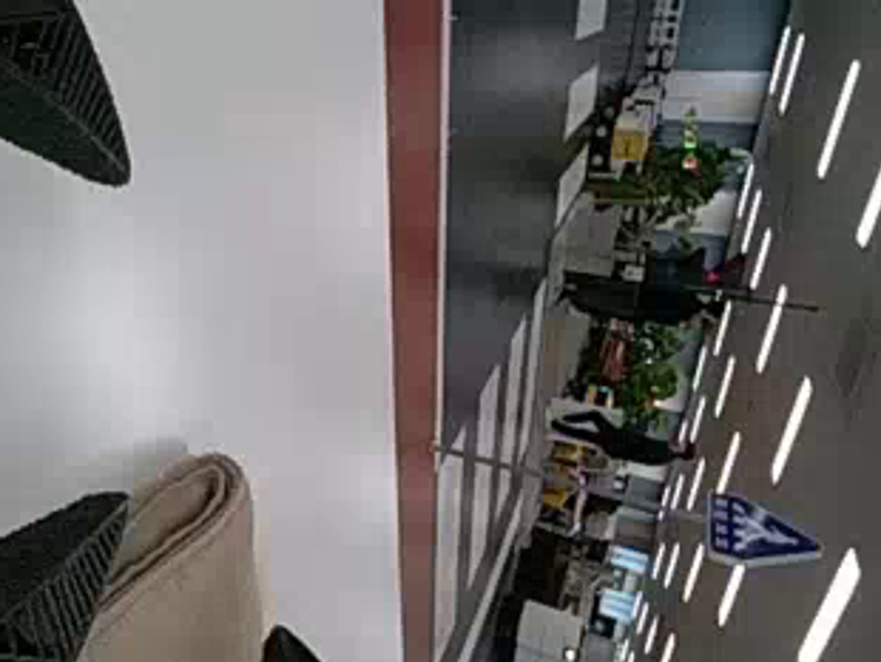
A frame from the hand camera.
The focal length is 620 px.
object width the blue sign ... 1.4 feet
